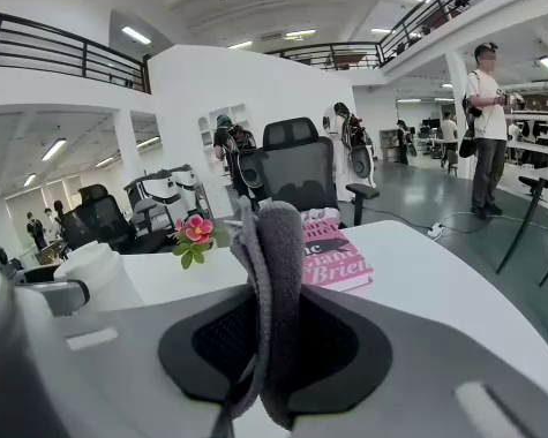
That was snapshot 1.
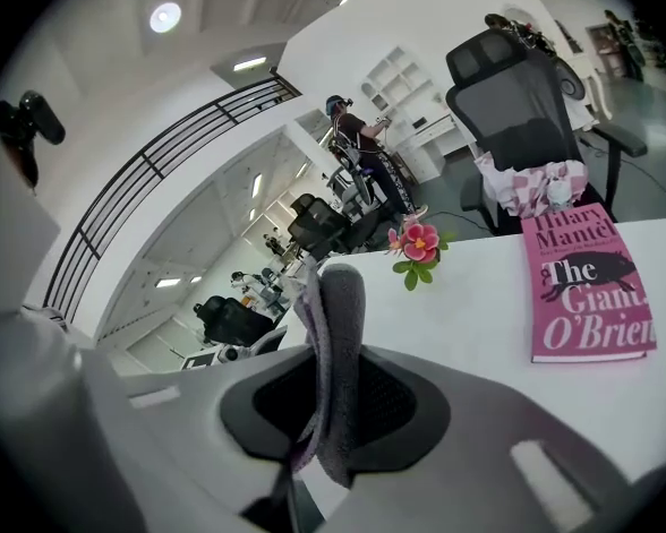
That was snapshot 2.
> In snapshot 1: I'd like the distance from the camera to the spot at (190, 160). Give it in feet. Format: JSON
{"answer_ft": 10.3}
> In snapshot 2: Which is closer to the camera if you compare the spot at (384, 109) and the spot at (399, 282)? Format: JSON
{"answer": "spot at (399, 282)"}
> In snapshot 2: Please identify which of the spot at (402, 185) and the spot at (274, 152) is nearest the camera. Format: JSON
{"answer": "spot at (402, 185)"}
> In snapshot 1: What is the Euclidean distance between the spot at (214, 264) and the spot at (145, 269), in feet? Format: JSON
{"answer_ft": 0.8}
